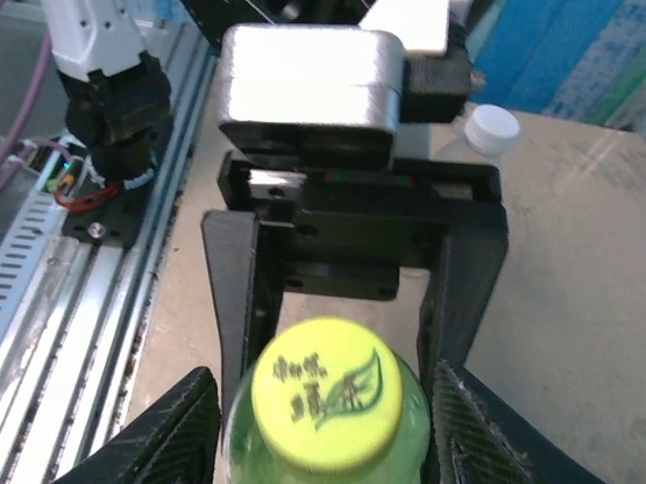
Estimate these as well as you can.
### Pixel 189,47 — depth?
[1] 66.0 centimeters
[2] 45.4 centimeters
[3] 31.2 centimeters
1

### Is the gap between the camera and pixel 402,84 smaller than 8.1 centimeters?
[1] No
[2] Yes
1

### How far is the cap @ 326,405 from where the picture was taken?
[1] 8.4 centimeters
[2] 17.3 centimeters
1

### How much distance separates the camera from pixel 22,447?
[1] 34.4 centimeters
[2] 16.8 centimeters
1

